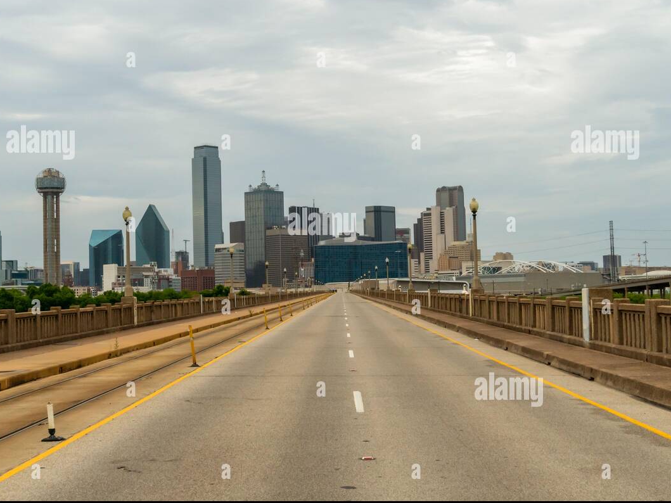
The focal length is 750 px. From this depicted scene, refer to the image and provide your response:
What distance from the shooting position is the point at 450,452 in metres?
9.27

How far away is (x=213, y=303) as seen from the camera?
62.6m

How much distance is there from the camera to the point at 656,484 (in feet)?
25.2

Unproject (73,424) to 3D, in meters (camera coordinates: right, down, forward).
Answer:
(-4.06, 2.68, 11.60)

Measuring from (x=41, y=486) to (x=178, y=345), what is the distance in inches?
831

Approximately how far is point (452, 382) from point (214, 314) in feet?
147

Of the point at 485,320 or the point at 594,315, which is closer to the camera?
the point at 594,315

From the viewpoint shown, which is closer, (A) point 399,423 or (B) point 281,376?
(A) point 399,423

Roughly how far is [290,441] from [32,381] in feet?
33.2

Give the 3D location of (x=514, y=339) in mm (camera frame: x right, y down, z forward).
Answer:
(6019, 2950, 25413)

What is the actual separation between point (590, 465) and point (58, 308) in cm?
2413

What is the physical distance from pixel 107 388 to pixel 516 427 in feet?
29.9

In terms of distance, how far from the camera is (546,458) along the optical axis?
29.0ft

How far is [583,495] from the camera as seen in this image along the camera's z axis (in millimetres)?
7206

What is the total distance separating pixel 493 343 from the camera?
87.5 feet

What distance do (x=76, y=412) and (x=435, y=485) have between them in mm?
7465

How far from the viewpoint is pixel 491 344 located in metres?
26.6

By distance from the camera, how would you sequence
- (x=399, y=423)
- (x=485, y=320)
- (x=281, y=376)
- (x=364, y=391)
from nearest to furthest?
(x=399, y=423)
(x=364, y=391)
(x=281, y=376)
(x=485, y=320)

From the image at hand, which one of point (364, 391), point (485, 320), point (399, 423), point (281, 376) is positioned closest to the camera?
point (399, 423)

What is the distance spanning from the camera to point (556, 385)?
1560 centimetres

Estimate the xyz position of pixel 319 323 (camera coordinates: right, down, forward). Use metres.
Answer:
(-0.95, 4.29, 44.91)

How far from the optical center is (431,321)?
147ft
